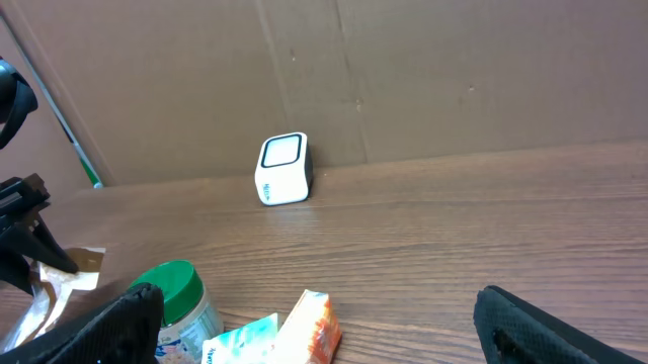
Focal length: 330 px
Comparing the point at (377, 237) and the point at (329, 292), the more distant object is the point at (377, 237).
Looking at the point at (115, 217) and the point at (315, 267), the one further back is the point at (115, 217).
The distance between the lens and the point at (123, 194) is 33.6 in.
The point at (47, 323) has a depth from the camera of 12.2 in.
